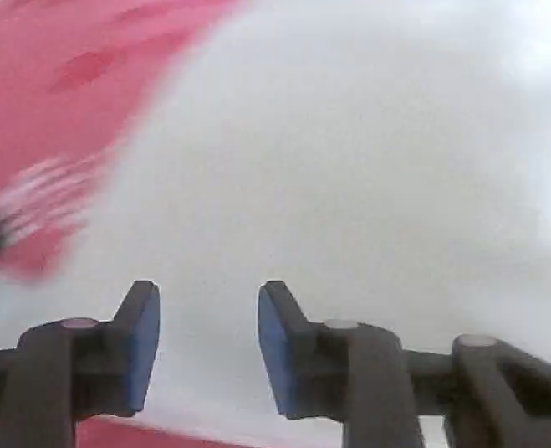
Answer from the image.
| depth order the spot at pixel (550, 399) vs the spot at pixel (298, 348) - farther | The spot at pixel (298, 348) |
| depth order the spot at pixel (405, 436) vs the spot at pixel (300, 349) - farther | The spot at pixel (300, 349) |
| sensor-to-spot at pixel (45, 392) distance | 73 mm |
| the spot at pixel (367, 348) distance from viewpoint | 91 mm |
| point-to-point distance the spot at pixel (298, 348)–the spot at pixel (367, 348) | 14 mm |
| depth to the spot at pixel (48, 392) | 73 mm |
